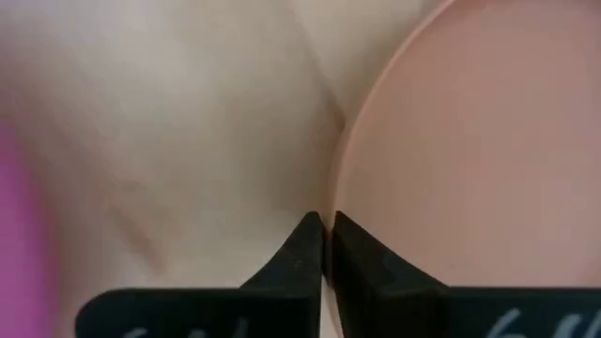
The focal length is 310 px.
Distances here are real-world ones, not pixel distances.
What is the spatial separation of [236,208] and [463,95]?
0.328 feet

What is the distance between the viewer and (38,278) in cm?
9.8

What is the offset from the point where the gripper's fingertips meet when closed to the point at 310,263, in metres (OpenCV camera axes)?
(-0.008, 0.002, -0.042)

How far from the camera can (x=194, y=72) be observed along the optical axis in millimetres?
103

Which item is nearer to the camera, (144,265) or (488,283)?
(144,265)

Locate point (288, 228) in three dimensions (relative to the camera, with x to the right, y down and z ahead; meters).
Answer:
(-0.004, 0.022, 0.117)

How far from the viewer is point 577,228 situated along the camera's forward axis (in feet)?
0.462

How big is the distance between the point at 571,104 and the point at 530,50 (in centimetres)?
3.2

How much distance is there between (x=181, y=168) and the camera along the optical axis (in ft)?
0.351

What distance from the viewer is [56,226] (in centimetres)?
10.3

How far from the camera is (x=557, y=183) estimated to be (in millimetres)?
136

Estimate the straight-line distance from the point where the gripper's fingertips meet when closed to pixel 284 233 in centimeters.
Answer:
1.9

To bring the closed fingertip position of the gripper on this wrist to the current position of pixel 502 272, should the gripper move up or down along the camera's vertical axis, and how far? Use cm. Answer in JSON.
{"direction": "down", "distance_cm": 2.7}

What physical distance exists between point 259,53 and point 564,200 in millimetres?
150

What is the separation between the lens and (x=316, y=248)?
7.6 centimetres

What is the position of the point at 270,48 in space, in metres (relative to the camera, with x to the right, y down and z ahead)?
(-0.010, -0.043, 0.106)

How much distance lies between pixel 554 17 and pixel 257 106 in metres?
0.125

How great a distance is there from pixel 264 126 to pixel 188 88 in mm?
29

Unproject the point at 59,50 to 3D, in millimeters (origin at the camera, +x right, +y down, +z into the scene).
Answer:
(-76, -38, 95)

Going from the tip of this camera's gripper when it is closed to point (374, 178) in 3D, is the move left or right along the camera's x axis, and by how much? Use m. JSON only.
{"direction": "right", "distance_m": 0.019}

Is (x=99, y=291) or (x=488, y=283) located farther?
(x=488, y=283)

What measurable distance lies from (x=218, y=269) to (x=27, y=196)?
0.220ft

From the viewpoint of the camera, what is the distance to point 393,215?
0.121 m

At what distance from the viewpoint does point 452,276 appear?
0.131 meters
